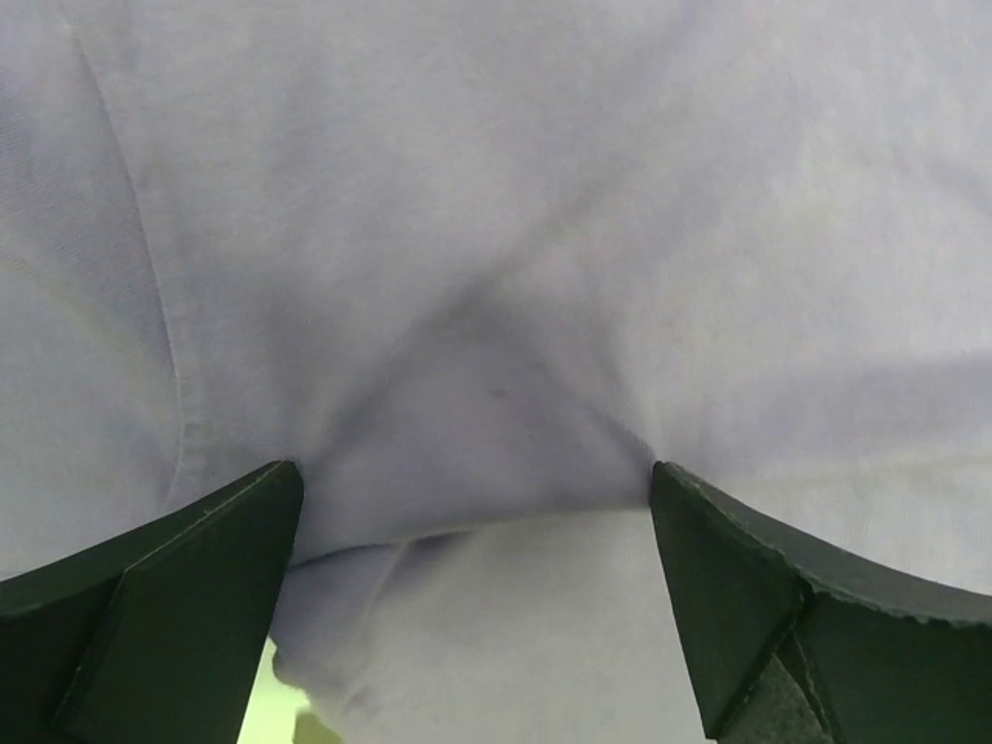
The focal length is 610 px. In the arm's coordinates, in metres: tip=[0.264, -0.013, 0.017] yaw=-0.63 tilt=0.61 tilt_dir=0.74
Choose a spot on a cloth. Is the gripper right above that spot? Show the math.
Cloth: at (476, 259)
Spot straight below the gripper: (470, 466)
Gap right in the picture ≈ 0.002 m
Gap up in the picture ≈ 0.052 m
Picture right, in the arm's axes = (cos(yaw), sin(yaw)) = (cos(-0.63), sin(-0.63)) = (0.808, -0.589)
Picture up, in the arm's axes = (-sin(yaw), cos(yaw)) = (0.589, 0.808)
Move = gap right × picture right + gap up × picture up = 0.002 × (0.808, -0.589) + 0.052 × (0.589, 0.808) = (0.032, 0.041) m
Target = tip + move = (0.264, -0.013) + (0.032, 0.041) = (0.296, 0.028) m
Length of the move = √(0.032² + 0.041²) = 0.052 m
Lined up (within 0.02 m)? 0.052 ≥ 0.02, so no
